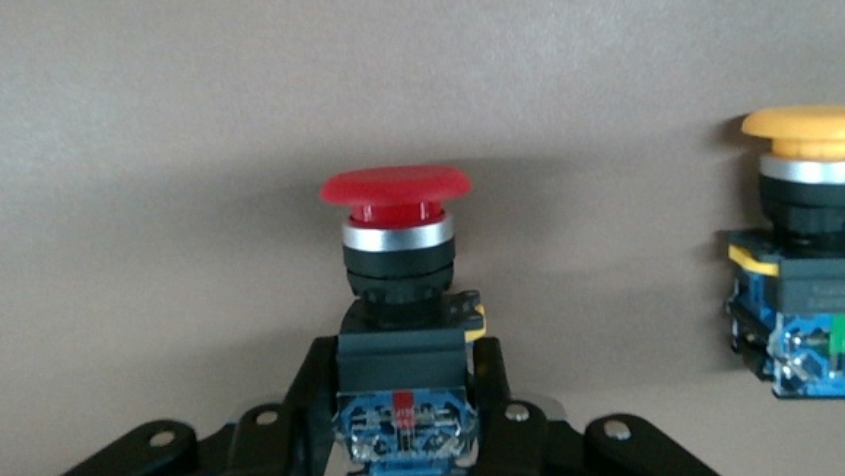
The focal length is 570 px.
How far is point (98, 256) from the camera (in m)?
0.188
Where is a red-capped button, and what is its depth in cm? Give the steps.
Location: (388, 196)
Edge pixels: (324, 201), (464, 194)
Span in pixels = √((464 − 324)² + (201 − 194)²) = 140 px
True span ≈ 3.6 cm
Distance = focal length × true span ÷ span in pixels = 570 × 3.6 ÷ 140 = 14.7 cm
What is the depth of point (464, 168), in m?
0.178
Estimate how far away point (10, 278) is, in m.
0.190
